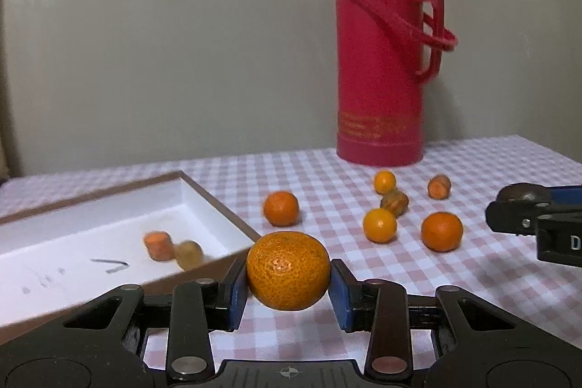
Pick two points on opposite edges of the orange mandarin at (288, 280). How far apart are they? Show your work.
True span ≈ 3.4 cm
Opposite edges: (288, 231), (288, 311)
Span in pixels = 311 − 231 = 80 px
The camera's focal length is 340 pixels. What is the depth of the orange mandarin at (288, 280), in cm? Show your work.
Distance = focal length × true span / span in pixels = 340 × 3.4 / 80 = 14.4 cm
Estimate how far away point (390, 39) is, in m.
0.455
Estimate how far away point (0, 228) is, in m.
0.289
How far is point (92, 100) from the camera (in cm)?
57.7
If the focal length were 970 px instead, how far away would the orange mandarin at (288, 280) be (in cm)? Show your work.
Distance = focal length × true span / span in pixels = 970 × 3.4 / 80 = 41.2 cm
